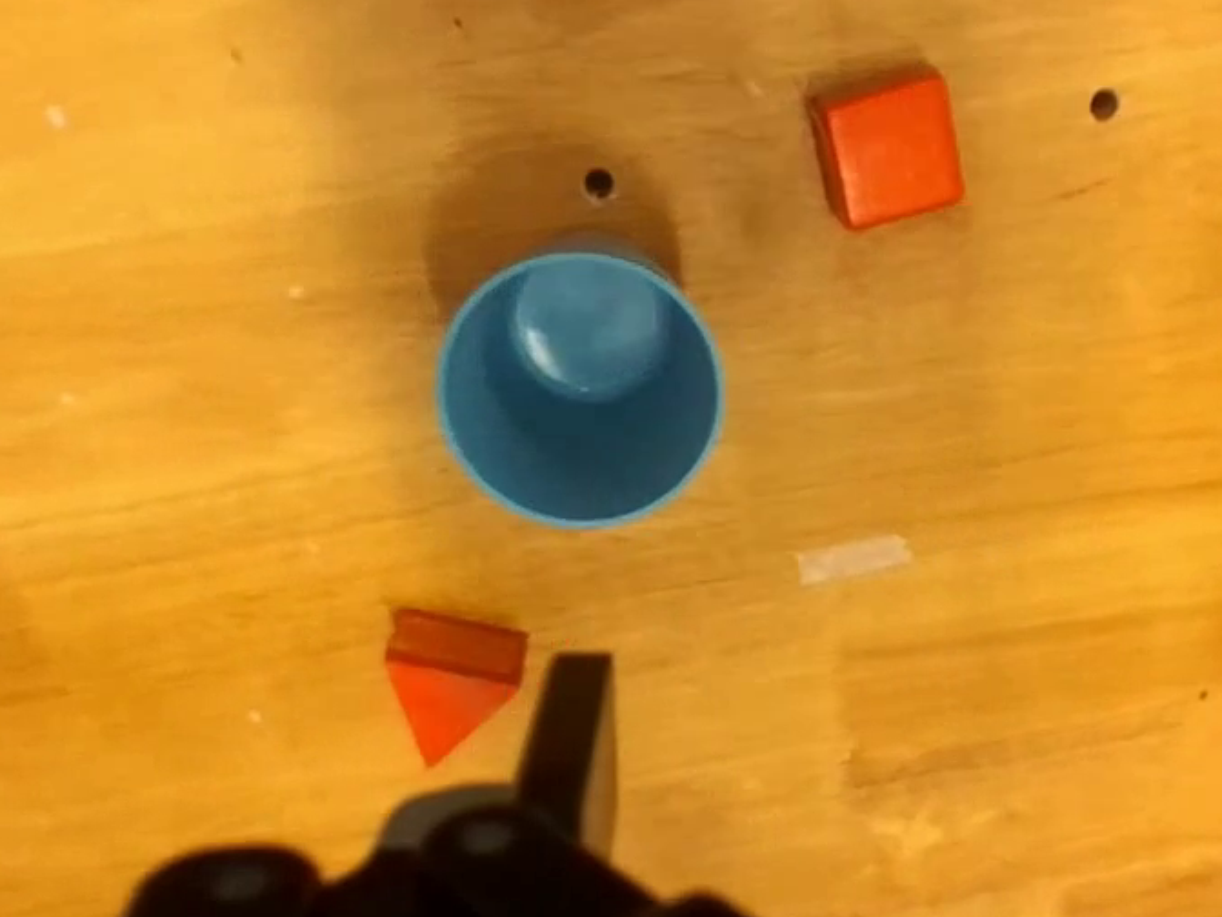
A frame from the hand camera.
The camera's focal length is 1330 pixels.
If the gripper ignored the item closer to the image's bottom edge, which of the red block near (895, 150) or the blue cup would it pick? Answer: The red block.
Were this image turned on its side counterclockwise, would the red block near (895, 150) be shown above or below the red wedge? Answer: Above.
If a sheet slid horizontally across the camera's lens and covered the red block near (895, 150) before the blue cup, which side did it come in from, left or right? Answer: Right.
